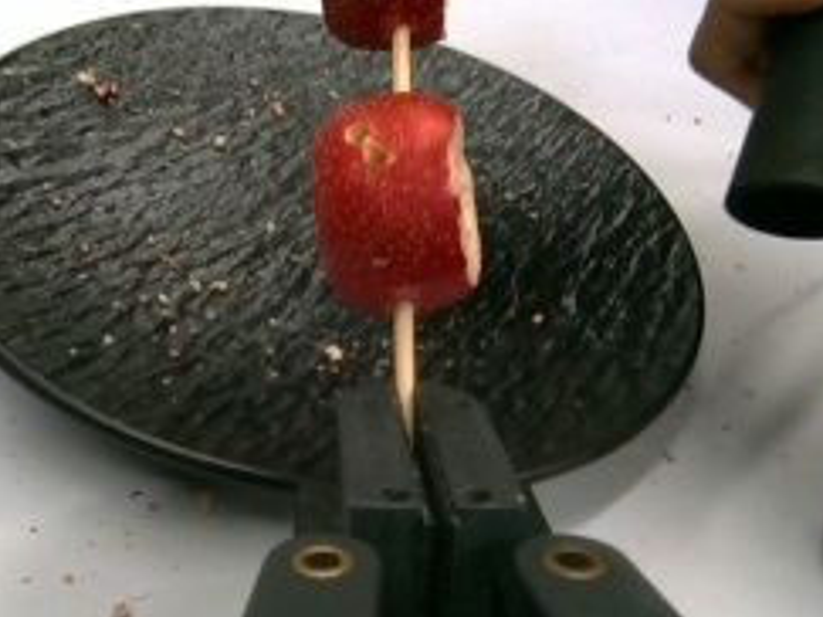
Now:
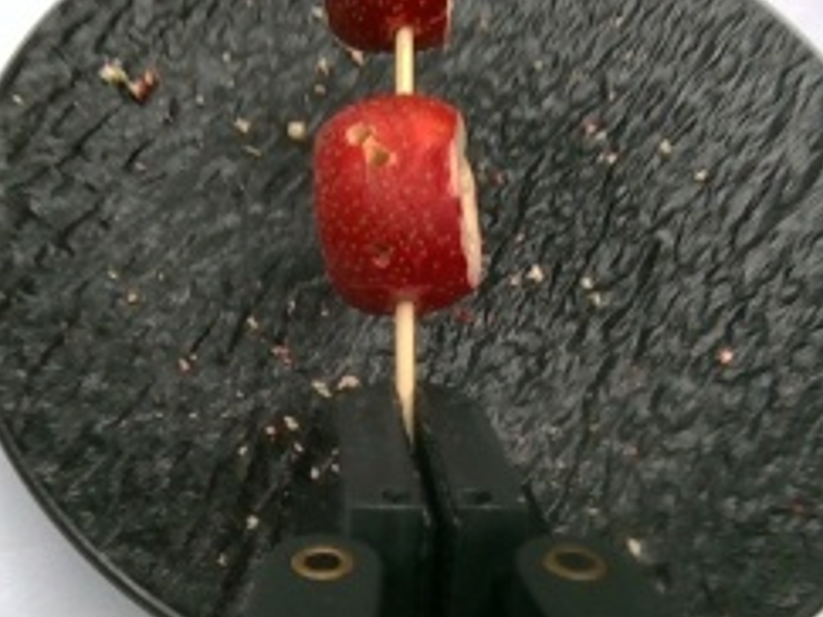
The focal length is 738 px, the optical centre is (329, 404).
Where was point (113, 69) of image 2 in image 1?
[87, 75]
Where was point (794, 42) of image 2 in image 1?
[608, 143]
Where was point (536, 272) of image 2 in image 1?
hidden
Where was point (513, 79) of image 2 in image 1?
hidden
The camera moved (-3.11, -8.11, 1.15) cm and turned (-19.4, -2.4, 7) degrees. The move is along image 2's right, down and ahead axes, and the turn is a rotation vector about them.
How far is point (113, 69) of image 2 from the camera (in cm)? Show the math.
Same point in image 1: (87, 75)
Lens distortion: small
Without the rotation = (87, 75) rotated by (19.4, 2.4, -7) degrees = (2, -242)
Disparity in y = -242 − 69 = -311 px
Pixels from centre = -242 − 404 = -646 px
Depth = (focal length × move down − pixels from centre × move ahead) ÷ disparity = (738 × (-8.11) − (-646) × 1.15) ÷ (-311) = (-5985.18 − (-742.9)) ÷ (-311) = -5242.28 ÷ (-311) = 16.9 cm
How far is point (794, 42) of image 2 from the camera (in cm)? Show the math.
Same point in image 1: (608, 143)
Lens distortion: small
Without the rotation = (608, 143) rotated by (19.4, 2.4, -7) degrees = (651, -246)
Disparity in y = -246 − 42 = -288 px
Pixels from centre = -246 − 404 = -650 px
Depth = (focal length × move down − pixels from centre × move ahead) ÷ disparity = (738 × (-8.11) − (-650) × 1.15) ÷ (-288) = (-5985.18 − (-747.5)) ÷ (-288) = -5237.68 ÷ (-288) = 18.2 cm
